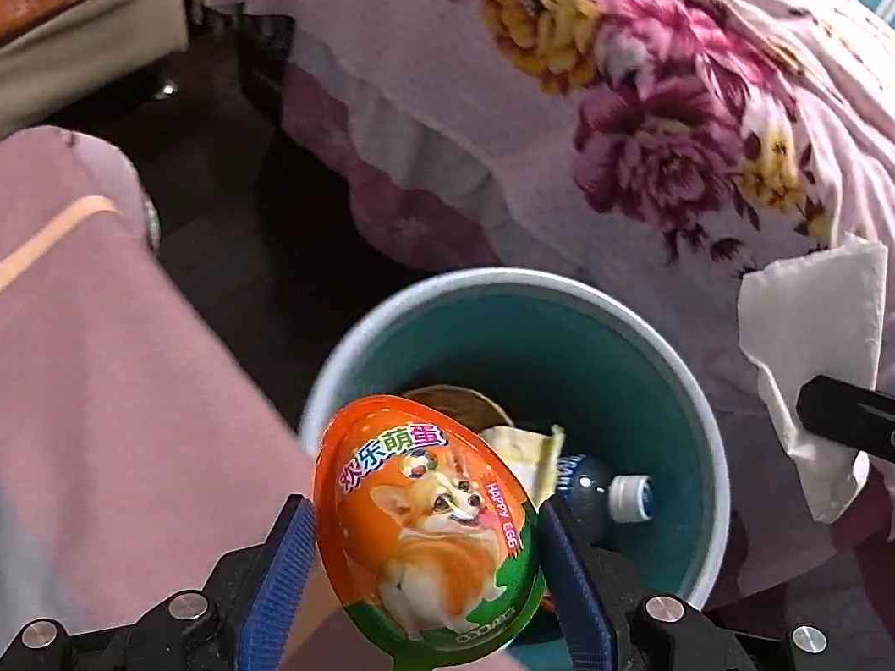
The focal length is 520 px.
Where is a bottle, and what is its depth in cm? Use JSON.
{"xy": [607, 495], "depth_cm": 31.0}
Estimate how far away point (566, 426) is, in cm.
36.2
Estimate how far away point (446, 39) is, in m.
0.352
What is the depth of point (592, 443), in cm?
35.2
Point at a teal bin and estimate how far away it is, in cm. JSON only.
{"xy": [692, 423], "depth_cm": 27.6}
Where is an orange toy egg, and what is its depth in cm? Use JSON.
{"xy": [430, 533], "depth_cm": 10.4}
